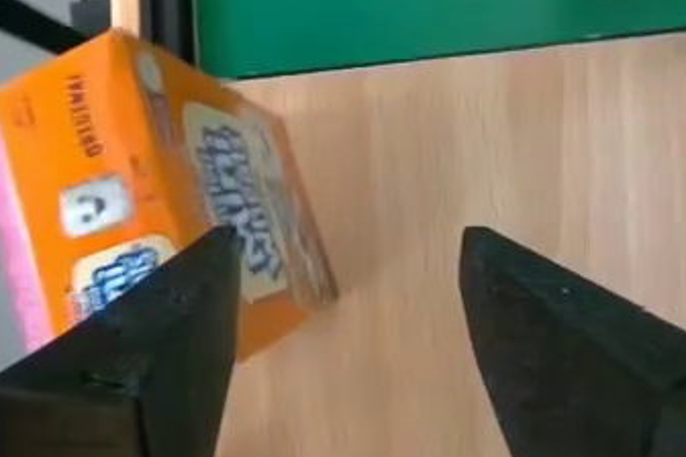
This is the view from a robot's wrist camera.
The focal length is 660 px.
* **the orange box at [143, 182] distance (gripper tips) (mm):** 44
